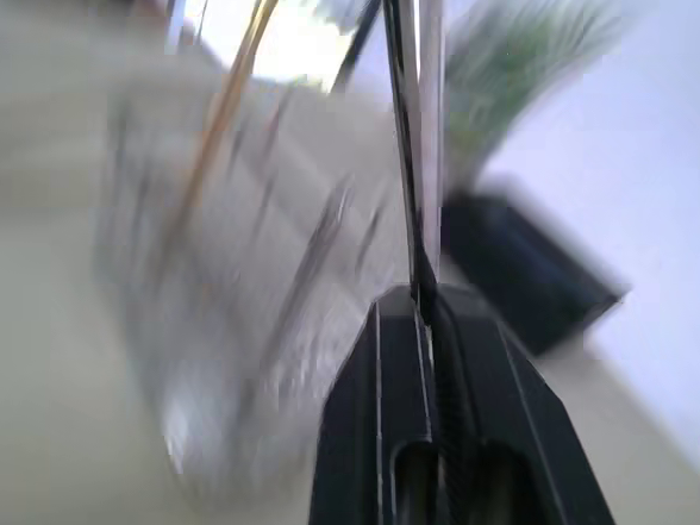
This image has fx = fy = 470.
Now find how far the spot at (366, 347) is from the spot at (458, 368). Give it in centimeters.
Roughly 1.6 cm.

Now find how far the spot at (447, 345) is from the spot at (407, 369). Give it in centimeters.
Roughly 0.8 cm.

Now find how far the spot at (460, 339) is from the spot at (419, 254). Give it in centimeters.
Roughly 2.3 cm.

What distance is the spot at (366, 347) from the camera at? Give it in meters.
0.075 m or so.

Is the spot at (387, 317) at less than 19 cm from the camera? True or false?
True

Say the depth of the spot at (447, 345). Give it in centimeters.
Approximately 7.1 cm.

